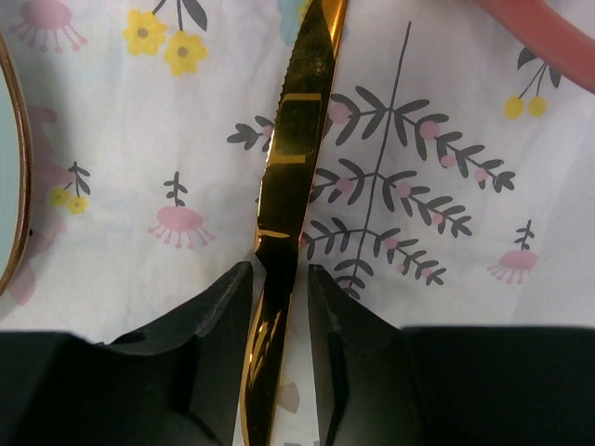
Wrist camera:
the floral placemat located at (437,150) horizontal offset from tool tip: 0.06 m to the right
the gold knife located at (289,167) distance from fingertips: 0.04 m
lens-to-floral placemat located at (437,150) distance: 0.14 m
